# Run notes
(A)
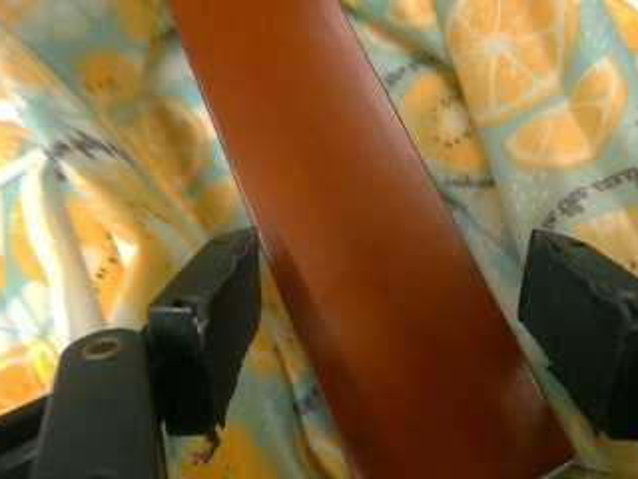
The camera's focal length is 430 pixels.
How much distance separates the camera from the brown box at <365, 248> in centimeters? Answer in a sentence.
The brown box at <365, 248> sits about 9.7 centimeters away.

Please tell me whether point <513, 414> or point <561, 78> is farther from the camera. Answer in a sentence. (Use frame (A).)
I'd go with point <561, 78>.

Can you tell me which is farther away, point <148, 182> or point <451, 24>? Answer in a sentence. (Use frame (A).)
Point <451, 24> is more distant.

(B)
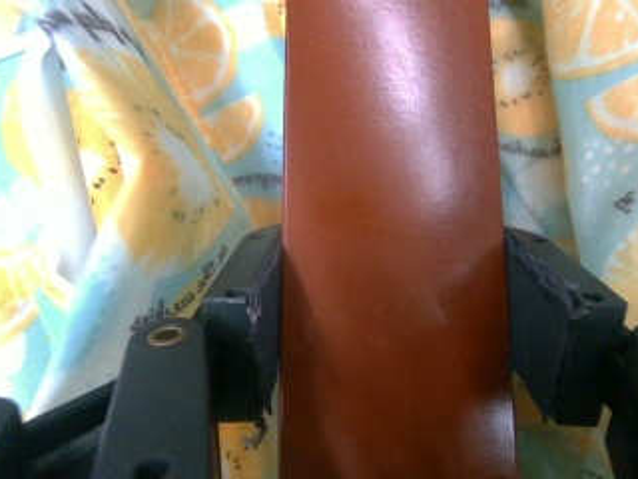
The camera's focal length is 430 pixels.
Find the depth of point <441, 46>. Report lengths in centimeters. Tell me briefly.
Close to 9.8 centimeters.

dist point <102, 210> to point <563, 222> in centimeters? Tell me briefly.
About 14.8 centimeters, straight-line.

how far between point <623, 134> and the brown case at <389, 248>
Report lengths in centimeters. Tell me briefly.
approx 6.2 centimeters

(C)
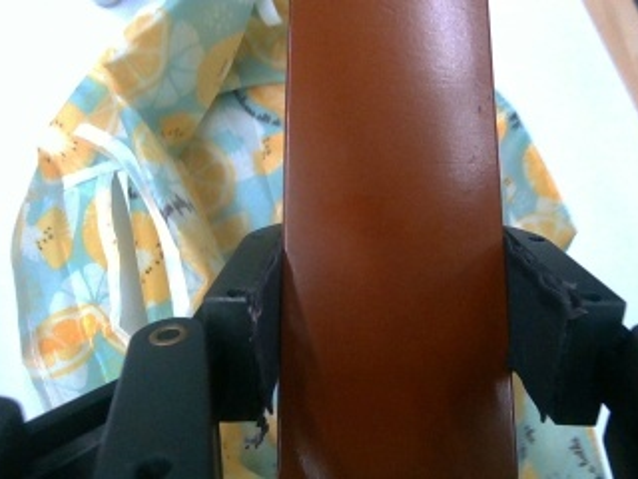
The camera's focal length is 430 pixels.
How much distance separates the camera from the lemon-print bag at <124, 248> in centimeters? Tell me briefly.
Somewhere near 21.3 centimeters.

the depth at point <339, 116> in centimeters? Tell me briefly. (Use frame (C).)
9.6 centimeters from the camera.

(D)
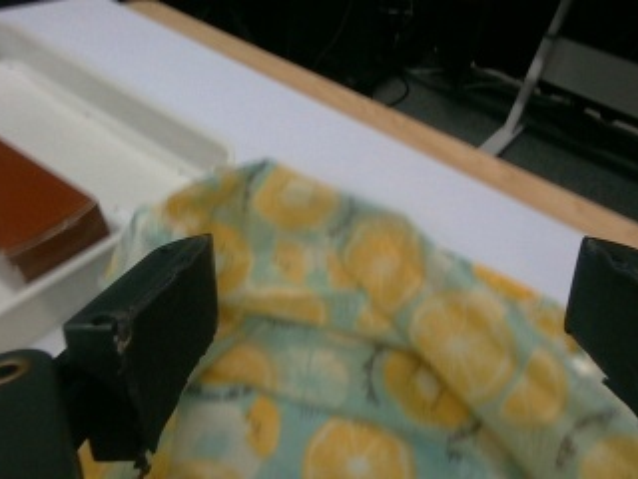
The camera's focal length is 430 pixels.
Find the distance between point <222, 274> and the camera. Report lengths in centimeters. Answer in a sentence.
Its depth is about 23.5 centimeters.

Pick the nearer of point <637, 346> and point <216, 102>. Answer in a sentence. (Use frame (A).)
That would be point <637, 346>.

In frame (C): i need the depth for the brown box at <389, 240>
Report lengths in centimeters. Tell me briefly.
About 9.2 centimeters.

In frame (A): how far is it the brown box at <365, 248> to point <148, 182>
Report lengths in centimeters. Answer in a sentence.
They're about 6.3 centimeters apart.

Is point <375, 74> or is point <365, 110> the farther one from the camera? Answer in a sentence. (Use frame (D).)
I'd go with point <375, 74>.

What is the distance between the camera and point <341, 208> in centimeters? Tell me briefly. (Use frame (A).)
About 9.9 centimeters from the camera.

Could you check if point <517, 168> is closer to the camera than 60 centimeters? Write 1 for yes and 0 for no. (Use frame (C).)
1

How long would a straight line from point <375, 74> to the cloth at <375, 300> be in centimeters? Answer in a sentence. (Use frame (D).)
It's about 175.8 centimeters.

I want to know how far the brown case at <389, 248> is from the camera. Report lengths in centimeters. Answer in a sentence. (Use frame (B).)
Its depth is about 9.1 centimeters.

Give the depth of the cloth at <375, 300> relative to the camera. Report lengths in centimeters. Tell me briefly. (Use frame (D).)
Approximately 22.4 centimeters.

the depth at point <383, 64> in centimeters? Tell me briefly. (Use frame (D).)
About 182.6 centimeters.

